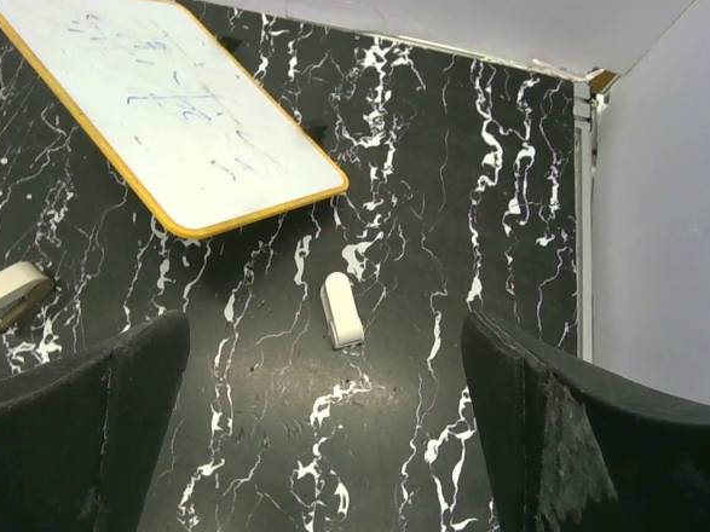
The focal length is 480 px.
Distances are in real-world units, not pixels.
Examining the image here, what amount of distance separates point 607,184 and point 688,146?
4.48 inches

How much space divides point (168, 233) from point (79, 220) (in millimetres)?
86

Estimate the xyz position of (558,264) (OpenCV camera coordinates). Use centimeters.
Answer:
(21.6, -0.2, 50.5)

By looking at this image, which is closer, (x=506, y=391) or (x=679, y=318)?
(x=506, y=391)

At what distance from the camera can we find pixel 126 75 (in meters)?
0.389

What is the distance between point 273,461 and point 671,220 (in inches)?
16.76

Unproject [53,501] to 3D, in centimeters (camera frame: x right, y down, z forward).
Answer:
(-5.0, 3.9, 7.7)

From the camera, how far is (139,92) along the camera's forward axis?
1.260ft

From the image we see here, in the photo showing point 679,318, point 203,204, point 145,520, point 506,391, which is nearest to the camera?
point 506,391

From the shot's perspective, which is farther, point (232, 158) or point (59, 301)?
point (59, 301)

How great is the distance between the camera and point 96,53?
0.385 metres

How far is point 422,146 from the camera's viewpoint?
0.531 metres

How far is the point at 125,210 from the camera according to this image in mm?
462

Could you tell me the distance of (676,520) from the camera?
61 mm

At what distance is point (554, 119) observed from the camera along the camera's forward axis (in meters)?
0.568

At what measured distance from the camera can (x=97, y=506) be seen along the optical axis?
0.300ft

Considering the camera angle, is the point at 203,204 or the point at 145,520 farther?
the point at 145,520

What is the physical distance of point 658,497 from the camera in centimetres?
6.2

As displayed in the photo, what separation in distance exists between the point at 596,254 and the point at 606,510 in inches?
20.13

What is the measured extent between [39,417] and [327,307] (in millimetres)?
363

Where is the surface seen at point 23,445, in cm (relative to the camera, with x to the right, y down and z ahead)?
(-4.9, 2.7, 7.0)

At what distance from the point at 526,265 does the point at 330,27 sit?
1.194ft

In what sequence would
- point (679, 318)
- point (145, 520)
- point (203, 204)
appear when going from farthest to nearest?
point (679, 318) > point (145, 520) > point (203, 204)
